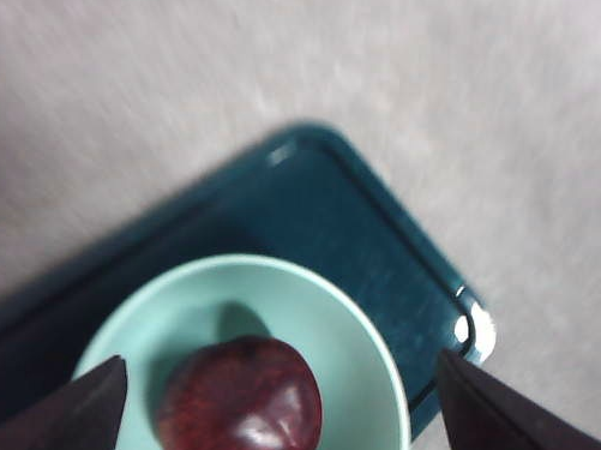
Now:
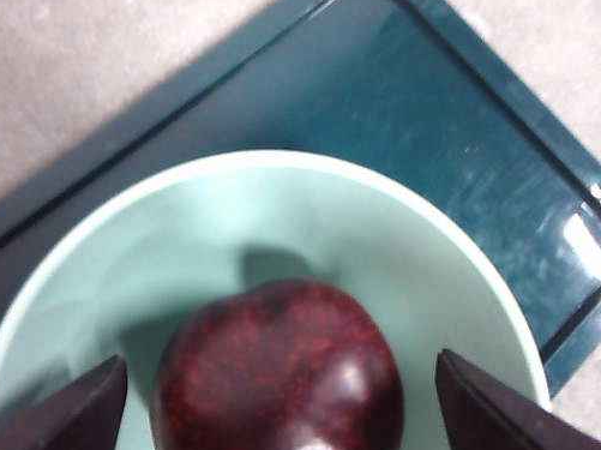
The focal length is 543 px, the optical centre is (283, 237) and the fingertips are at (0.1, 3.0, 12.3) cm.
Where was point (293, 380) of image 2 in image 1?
[258, 394]
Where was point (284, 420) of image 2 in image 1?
[252, 416]
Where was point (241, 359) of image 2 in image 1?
[229, 379]
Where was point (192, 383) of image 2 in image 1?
[198, 392]
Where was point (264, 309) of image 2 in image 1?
[242, 351]
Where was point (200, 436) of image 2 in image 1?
[201, 424]
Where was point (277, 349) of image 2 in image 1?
[250, 375]
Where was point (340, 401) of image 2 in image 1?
[285, 407]
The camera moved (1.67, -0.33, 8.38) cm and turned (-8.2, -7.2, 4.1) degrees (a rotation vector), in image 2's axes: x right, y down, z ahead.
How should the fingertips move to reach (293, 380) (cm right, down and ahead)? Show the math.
Match in image 1: (258, 394)
Lens distortion: small
Without the rotation = (258, 394) rotated by (8.2, 7.2, -4.1) degrees = (334, 312)
Disparity in y = 312 − 380 = -68 px
Pixels from centre = 312 − 237 = 75 px
Depth = (focal length × move down − pixels from centre × move ahead) ÷ disparity = (543 × (-0.33) − 75 × 8.38) ÷ (-68) = (-179.19 − 628.5) ÷ (-68) = -807.69 ÷ (-68) = 11.9 cm
Right of the camera = (x − centre x) × depth ÷ focal length = (293 − 283) × 11.9 ÷ 543 = 0.2 cm
Down from the camera = (y − centre y) × depth ÷ focal length = (380 − 237) × 11.9 ÷ 543 = 3.1 cm
From the fingertips = (right, down, depth) − fingertips = (0.2, 3.1, 11.9) − (0.1, 3.0, 12.3) = (0.1, 0.1, -0.4) cm
Between the fingers? yes
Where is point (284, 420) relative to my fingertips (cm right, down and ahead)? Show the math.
Match in image 1: (252, 416)
Lens distortion: small
Without the rotation = (252, 416) rotated by (8.2, 7.2, -4.1) degrees = (330, 333)
Disparity in y = 333 − 420 = -87 px
Pixels from centre = 333 − 237 = 96 px
Depth = (focal length × move down − pixels from centre × move ahead) ÷ disparity = (543 × (-0.33) − 96 × 8.38) ÷ (-87) = (-179.19 − 804.48) ÷ (-87) = -983.67 ÷ (-87) = 11.3 cm
Right of the camera = (x − centre x) × depth ÷ focal length = (284 − 283) × 11.3 ÷ 543 = 0.0 cm
Down from the camera = (y − centre y) × depth ÷ focal length = (420 − 237) × 11.3 ÷ 543 = 3.8 cm
From the fingertips = (right, down, depth) − fingertips = (0.0, 3.8, 11.3) − (0.1, 3.0, 12.3) = (-0.1, 0.8, -1.0) cm
Between the fingers? yes
